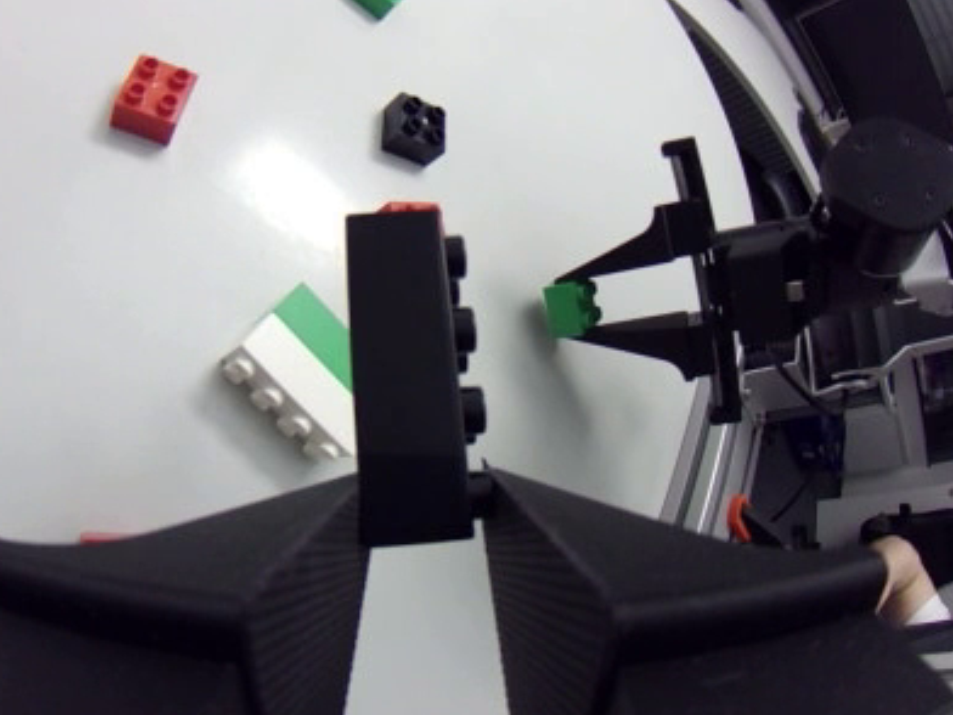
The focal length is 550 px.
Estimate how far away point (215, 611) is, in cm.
4.2
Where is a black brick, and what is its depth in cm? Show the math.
Pixel: (409, 353)
Edge pixels: (407, 204), (426, 542)
Apparent span = sqrt((426 - 407)^2 + (542 - 204)^2) = 339 px
Actual span: about 7.1 cm
Distance = focal length * actual span / apparent span = 550 * 7.1 / 339 = 11.5 cm
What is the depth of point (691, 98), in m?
0.629
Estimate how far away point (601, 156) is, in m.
0.437
